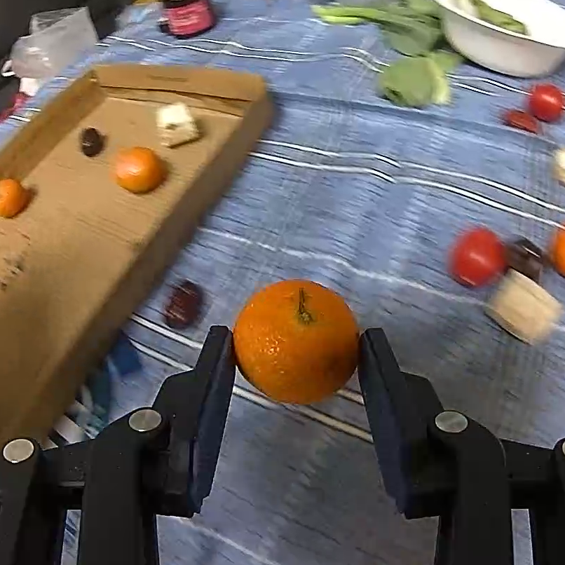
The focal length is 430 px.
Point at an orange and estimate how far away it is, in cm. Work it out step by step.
Pixel: (293, 332)
Edges: (233, 341), (357, 341)
Span in pixels = 357 − 233 = 124 px
True span ≈ 3.2 cm
Depth = focal length × true span / span in pixels = 430 × 3.2 / 124 = 11.1 cm
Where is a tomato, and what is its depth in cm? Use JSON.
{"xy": [476, 263], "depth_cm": 19.9}
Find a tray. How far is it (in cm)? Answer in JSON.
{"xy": [48, 282], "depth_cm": 24.9}
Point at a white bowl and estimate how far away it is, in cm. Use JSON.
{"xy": [535, 54], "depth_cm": 29.0}
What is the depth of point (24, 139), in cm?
32.6
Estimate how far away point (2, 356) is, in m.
0.22
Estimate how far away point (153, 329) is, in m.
0.22
